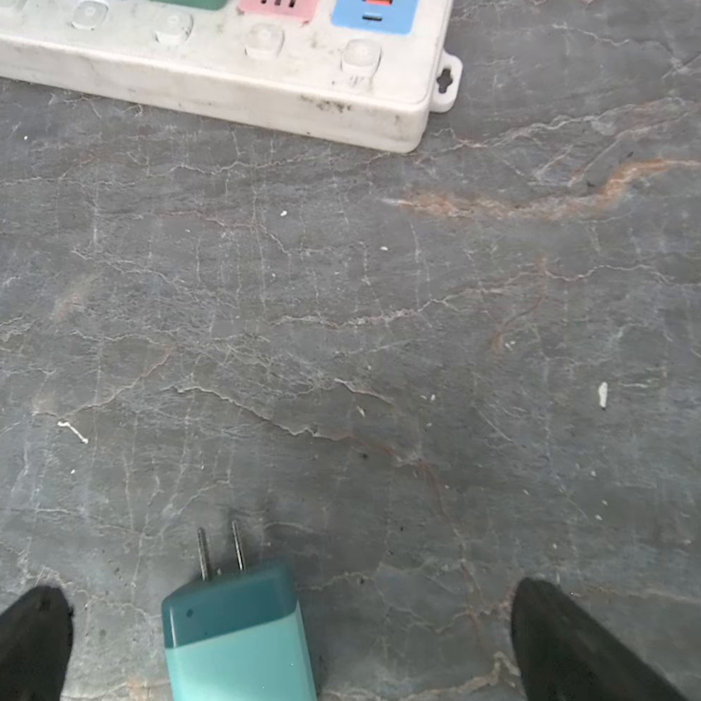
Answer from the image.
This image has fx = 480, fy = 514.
Prompt: Rotate this image 180 degrees: would the long white power strip then appear higher than the teal plug?
Response: No.

Prompt: If a tool sits on the right side of the long white power strip in the camera's view and pushes it sideways, will the long white power strip move away from the gripper?
Response: Yes.

Prompt: If they were matching objects, which would take up fewer pixels in this wrist-camera shot, the teal plug or the long white power strip?
Response: The long white power strip.

Prompt: Cropping away the half of the image without the long white power strip, which half would be kept, left or right?
Response: Left.

Prompt: Sorting objects by depth in ascending order, with depth measured from the camera, which comes last, the long white power strip or the teal plug?
Response: The long white power strip.

